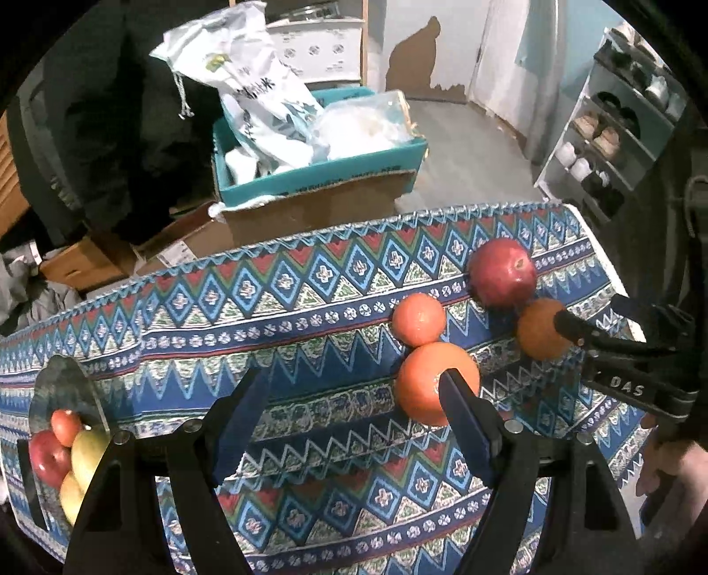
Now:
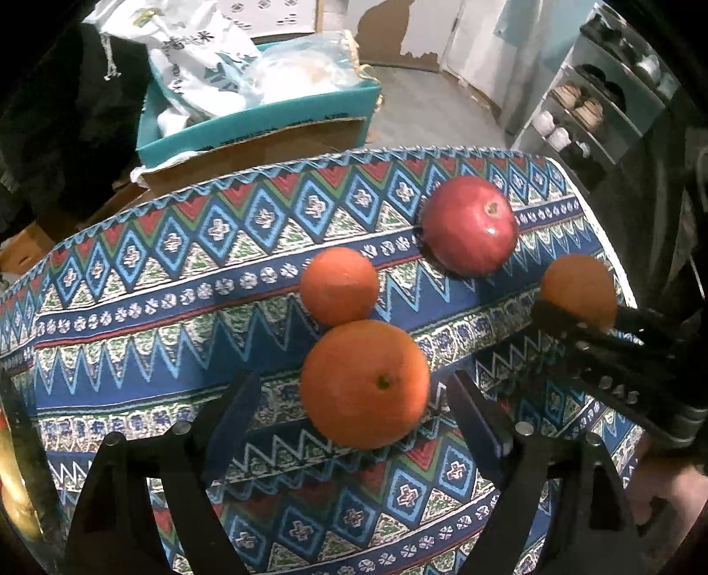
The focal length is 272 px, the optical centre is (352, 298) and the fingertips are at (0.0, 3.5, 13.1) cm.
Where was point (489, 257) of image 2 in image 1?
[516, 298]
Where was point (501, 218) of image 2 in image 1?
[525, 270]
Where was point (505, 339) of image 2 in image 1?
[528, 356]
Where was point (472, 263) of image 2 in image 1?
[505, 302]
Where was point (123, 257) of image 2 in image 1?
[239, 289]
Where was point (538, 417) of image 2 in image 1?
[553, 415]
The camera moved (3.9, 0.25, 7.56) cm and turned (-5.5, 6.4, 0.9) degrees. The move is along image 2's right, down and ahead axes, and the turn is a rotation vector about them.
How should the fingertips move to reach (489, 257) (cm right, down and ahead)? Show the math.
Same point in image 1: (516, 298)
Lens distortion: too large to triangulate
Depth by eye ≈ 15.6 cm
Right of the camera ≈ 8.7 cm
Down from the camera ≈ -2.6 cm
Offset = (right, down, depth) − fingertips = (8.7, -2.6, 15.6) − (0.0, 3.5, 13.1) = (8.7, -6.1, 2.5) cm
Would the fingertips close on that exact spot? no
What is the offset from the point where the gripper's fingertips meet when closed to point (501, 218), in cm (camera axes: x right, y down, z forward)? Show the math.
Same point in image 1: (525, 270)
Lens distortion: too large to triangulate
Depth by eye ≈ 15.1 cm
Right of the camera ≈ 9.6 cm
Down from the camera ≈ -5.1 cm
Offset = (right, down, depth) − fingertips = (9.6, -5.1, 15.1) − (0.0, 3.5, 13.1) = (9.6, -8.6, 2.0) cm
Would the fingertips close on that exact spot? no
